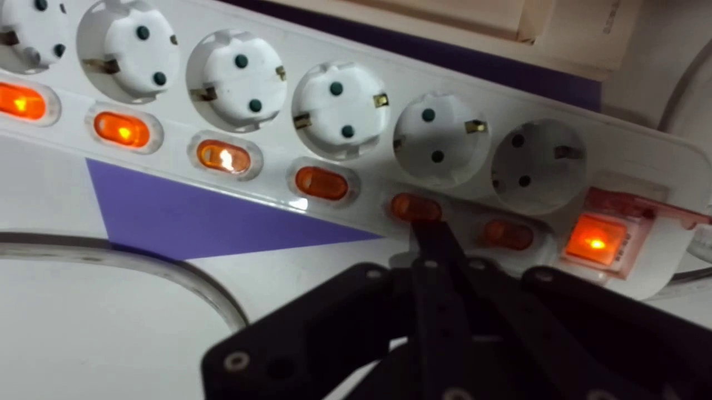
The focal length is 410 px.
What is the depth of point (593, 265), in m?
0.182
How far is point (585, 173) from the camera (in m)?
0.169
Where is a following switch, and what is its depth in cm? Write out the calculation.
Location: (416, 207)
Edges: (389, 207), (441, 207)
Size in the image = 441 - 389 = 52 px
Real size ≈ 2.2 cm
Distance from the camera = focal length * real size / size in the image = 410 * 2.2 / 52 = 17.3 cm
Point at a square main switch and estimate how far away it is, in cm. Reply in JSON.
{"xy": [596, 239], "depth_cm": 17.8}
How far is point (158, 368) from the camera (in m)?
0.236
